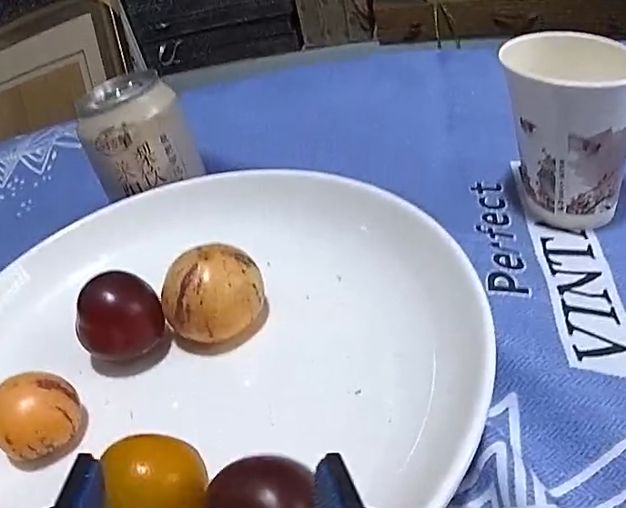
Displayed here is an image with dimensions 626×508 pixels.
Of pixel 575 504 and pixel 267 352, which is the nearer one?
pixel 575 504

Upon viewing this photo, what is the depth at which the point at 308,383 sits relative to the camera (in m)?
0.214

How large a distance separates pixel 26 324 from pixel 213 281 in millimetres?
119

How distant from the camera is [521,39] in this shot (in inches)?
10.29

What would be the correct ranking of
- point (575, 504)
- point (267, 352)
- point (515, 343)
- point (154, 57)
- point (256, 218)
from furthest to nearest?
point (154, 57)
point (256, 218)
point (267, 352)
point (515, 343)
point (575, 504)

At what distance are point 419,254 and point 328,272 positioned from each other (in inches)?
1.92

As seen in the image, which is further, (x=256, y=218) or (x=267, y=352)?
(x=256, y=218)

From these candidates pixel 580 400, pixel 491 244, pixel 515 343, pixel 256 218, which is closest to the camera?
pixel 580 400

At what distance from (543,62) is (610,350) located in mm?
150

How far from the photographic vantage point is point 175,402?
0.218 meters

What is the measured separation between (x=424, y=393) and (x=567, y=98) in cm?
14.1

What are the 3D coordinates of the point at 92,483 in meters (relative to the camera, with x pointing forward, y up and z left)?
(0.099, -0.045, 0.043)

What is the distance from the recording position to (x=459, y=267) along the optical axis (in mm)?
211

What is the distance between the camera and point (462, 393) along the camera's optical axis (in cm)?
17.0

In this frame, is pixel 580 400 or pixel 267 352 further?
pixel 267 352

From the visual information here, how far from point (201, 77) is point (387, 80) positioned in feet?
3.185

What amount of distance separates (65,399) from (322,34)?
1180 mm

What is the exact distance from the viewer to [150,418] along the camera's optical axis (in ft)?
0.699

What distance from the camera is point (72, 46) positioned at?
1.159m

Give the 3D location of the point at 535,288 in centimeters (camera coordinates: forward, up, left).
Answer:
(23.5, -1.3, -9.9)

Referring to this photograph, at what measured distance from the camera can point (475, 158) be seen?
0.336m

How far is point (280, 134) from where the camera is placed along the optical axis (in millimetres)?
399

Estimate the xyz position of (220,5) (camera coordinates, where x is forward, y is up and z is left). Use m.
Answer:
(1.201, 0.581, 0.190)
